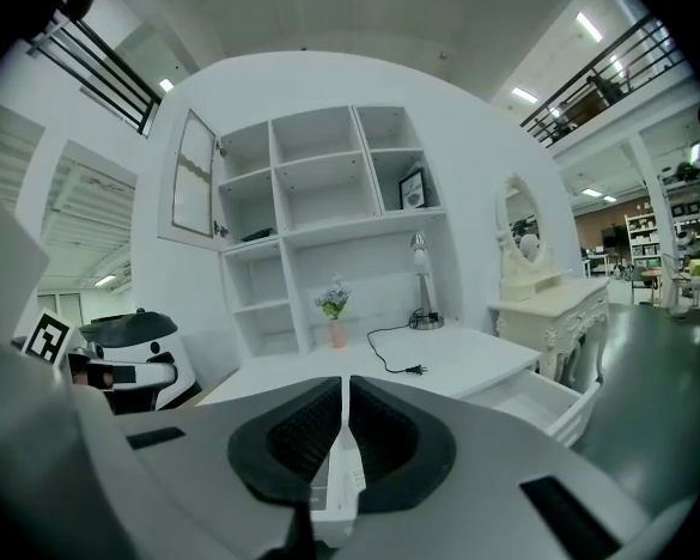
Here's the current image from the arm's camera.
In the real scene, the flower pot located at (336,328) and the surface at (372,226) are separated by 0.473 m, point to point.
The range from the camera to the flower pot located at (336,328) is 0.771 m.
As far as I can tell, the surface at (215,171) is 0.657 m from the camera.
